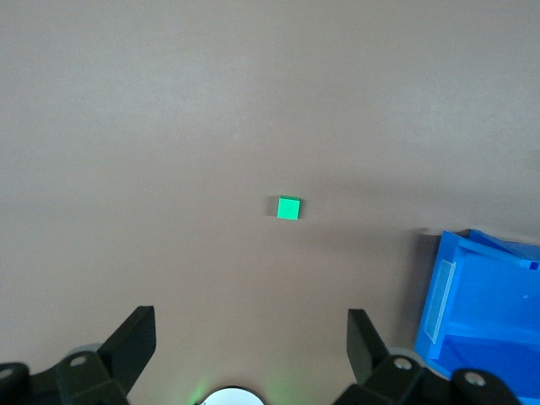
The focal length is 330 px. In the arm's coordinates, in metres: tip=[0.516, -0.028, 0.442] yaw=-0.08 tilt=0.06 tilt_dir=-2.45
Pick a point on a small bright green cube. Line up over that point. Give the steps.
Small bright green cube: pixel (289, 204)
Where the gripper would land: (277, 210)
Offset right in the picture: about 0.021 m
Offset up in the picture: about 0.010 m
Picture right, in the arm's axes = (cos(yaw), sin(yaw)) = (cos(-0.08), sin(-0.08)) = (0.997, -0.080)
Picture up, in the arm's axes = (-sin(yaw), cos(yaw)) = (0.080, 0.997)
Move = offset right * picture right + offset up * picture up = 0.021 * (0.997, -0.080) + 0.010 * (0.080, 0.997) = (0.022, 0.008) m
Goal = tip + move = (0.516, -0.028) + (0.022, 0.008) = (0.538, -0.020) m
Distance to move = sqrt(0.022^2 + 0.008^2) = 0.023 m
Lined up already (within 0.02 m)? 0.023 >= 0.02, so no
